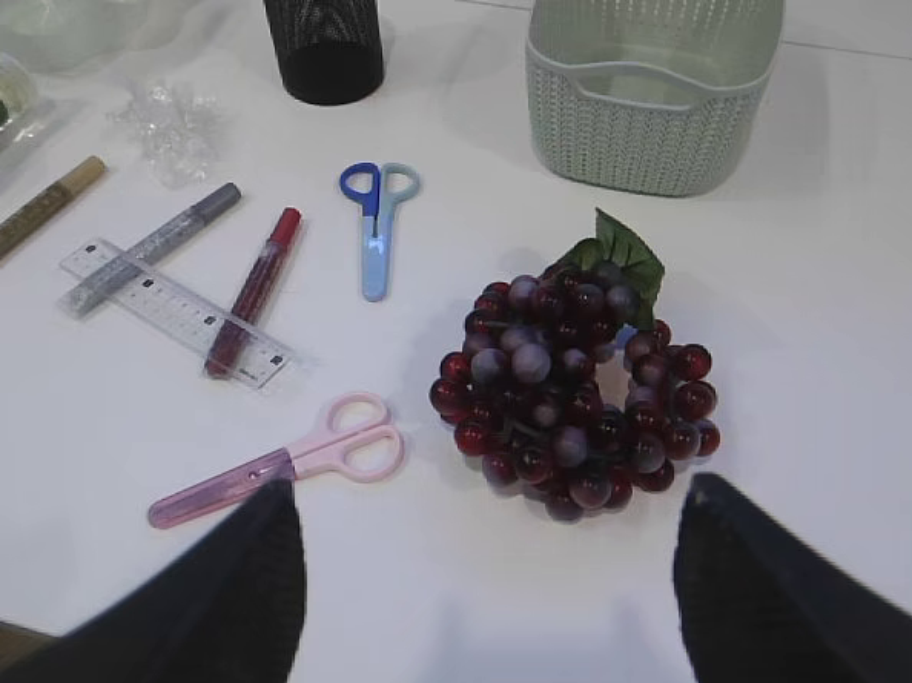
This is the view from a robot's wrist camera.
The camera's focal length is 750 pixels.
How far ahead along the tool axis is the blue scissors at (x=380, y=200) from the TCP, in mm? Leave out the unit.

396

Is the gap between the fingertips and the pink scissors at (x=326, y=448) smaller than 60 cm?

yep

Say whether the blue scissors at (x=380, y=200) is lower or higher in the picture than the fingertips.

higher

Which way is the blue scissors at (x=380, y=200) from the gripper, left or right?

left

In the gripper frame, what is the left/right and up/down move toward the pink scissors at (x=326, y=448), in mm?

78 to the left, then 135 down

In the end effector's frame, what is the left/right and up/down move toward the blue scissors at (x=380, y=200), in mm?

64 to the left, then 50 down

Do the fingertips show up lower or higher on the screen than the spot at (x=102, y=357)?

lower

